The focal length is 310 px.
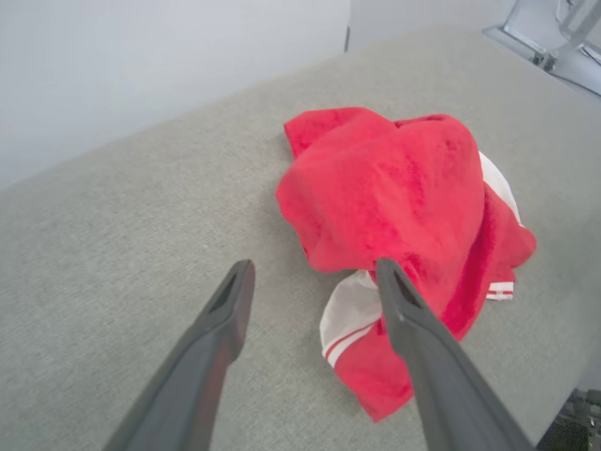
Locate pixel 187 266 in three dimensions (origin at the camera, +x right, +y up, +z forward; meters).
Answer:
(-0.102, -0.037, 0.285)

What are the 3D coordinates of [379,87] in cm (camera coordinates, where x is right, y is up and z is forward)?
(11.6, 20.5, 43.9)

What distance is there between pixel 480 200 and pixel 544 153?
262 millimetres

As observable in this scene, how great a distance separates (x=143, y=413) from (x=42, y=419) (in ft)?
0.824

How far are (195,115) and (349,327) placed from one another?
0.334 metres

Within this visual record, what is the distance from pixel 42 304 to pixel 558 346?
473 millimetres

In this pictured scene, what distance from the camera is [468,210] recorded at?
22.8cm

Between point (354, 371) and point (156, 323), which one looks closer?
point (354, 371)

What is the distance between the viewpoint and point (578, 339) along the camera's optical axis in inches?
11.05

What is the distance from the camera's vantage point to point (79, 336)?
25.3 centimetres

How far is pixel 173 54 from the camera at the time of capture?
48.8 centimetres

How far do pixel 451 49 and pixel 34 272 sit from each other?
0.674 m

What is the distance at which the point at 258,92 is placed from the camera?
426 mm

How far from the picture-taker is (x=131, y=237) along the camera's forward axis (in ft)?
0.986

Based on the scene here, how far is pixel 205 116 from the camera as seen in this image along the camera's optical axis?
0.400m

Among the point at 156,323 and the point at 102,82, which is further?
the point at 102,82

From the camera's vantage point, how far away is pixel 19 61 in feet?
1.215

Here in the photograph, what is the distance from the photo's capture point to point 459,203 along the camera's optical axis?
0.740 ft

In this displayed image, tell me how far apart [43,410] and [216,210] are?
8.01 inches

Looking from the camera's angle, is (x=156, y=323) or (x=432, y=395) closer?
(x=432, y=395)

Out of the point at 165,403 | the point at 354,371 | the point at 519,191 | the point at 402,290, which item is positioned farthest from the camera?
the point at 519,191

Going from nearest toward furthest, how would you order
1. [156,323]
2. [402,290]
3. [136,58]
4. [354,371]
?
[402,290], [354,371], [156,323], [136,58]

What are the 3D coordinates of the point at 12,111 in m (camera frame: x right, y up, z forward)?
(-0.378, 0.150, 0.400)
